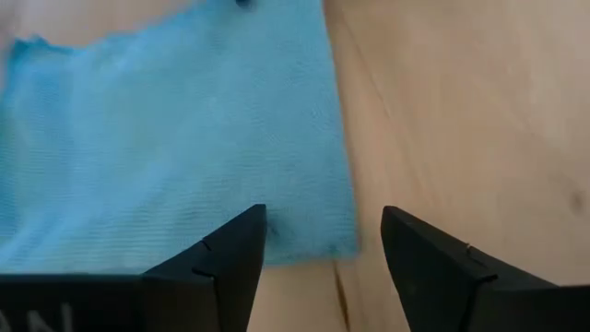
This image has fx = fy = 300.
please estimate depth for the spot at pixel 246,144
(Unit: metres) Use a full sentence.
The spot at pixel 246,144 lies at roughly 0.138 metres from the camera.
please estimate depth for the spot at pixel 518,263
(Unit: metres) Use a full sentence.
The spot at pixel 518,263 lies at roughly 0.103 metres from the camera.
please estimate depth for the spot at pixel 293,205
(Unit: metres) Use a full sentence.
The spot at pixel 293,205 lies at roughly 0.126 metres from the camera.
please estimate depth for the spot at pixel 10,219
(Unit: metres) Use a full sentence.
The spot at pixel 10,219 lies at roughly 0.159 metres from the camera.
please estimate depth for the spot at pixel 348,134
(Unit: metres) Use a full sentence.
The spot at pixel 348,134 lies at roughly 0.134 metres from the camera.
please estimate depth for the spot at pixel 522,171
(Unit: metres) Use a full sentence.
The spot at pixel 522,171 lies at roughly 0.110 metres from the camera.
